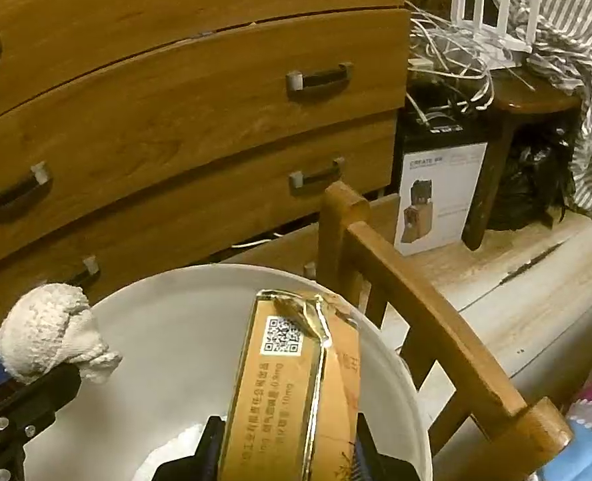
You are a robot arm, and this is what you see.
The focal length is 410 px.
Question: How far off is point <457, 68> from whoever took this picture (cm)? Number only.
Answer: 74.3

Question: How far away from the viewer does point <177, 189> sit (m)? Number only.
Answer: 0.582

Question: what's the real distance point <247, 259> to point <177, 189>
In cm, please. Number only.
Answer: 19.7

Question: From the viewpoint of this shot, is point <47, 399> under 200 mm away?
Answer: Yes.

